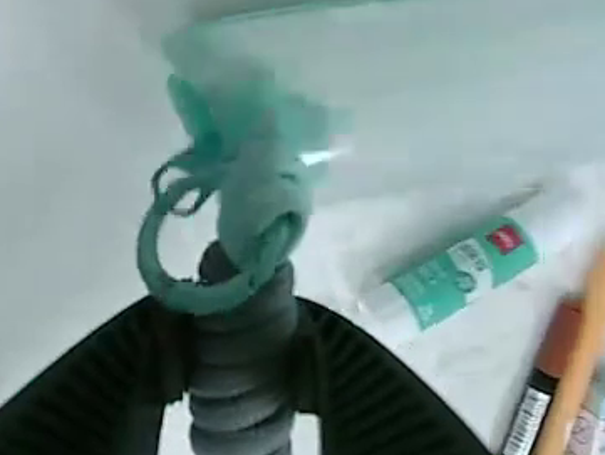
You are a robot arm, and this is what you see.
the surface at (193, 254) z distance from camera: 24.2cm.
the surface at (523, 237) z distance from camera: 27.5cm.
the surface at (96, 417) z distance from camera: 9.9cm.
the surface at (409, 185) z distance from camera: 25.8cm.
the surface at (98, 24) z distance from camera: 21.7cm.
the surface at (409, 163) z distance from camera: 25.6cm.
